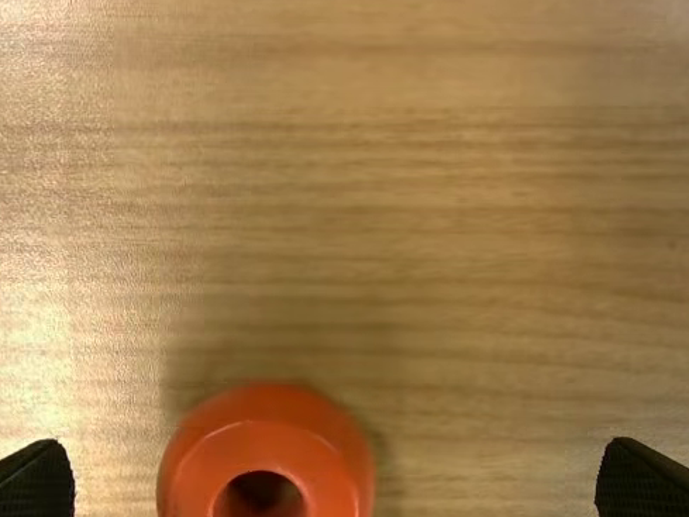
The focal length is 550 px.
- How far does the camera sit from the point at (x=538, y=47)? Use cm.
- 12.0 centimeters.
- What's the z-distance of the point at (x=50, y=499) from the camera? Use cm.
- 8.7 centimeters or so.
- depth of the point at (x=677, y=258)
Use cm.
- About 12.4 centimeters from the camera.
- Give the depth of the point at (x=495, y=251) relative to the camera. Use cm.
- Approximately 12.2 centimeters.
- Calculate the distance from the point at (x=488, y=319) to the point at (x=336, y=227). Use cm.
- It comes to 4.0 centimeters.
